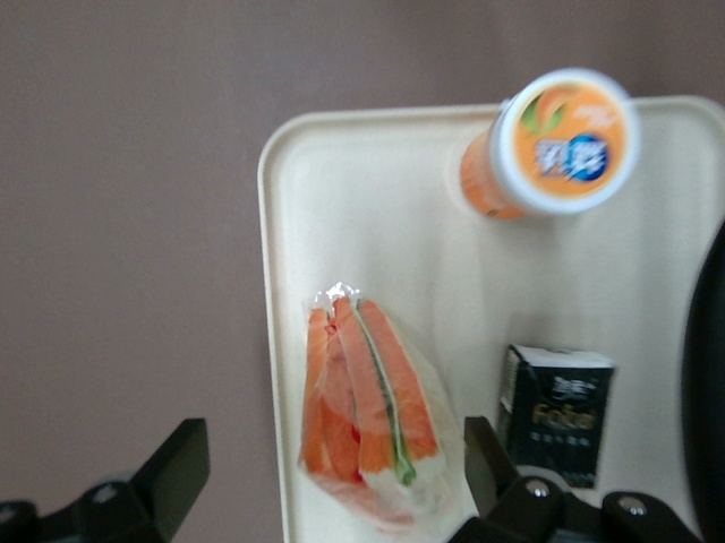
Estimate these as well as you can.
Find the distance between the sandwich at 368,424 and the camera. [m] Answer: 0.167 m.
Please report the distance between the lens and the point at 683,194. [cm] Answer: 25.0 cm.
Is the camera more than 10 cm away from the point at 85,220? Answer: Yes.
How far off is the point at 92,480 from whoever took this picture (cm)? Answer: 26.5 cm.
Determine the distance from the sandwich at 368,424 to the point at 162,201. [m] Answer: 0.177 m.
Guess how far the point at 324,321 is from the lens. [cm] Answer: 24.2 cm.
